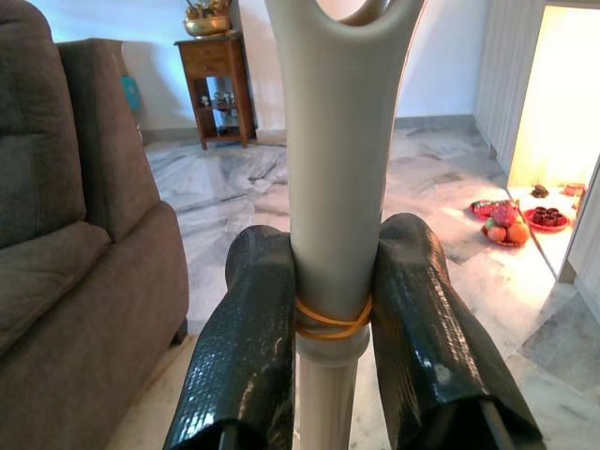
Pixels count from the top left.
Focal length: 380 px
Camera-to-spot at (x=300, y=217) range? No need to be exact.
8 centimeters.
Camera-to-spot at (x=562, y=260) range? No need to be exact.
131 centimeters.
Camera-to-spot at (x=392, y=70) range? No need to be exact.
6 centimeters.
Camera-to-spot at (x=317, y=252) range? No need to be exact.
8 centimeters.
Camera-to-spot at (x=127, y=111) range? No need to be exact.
88 centimeters.
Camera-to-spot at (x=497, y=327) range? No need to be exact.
110 centimeters.
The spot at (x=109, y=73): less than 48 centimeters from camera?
No.
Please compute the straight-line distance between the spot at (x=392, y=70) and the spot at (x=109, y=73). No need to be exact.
94 centimeters.
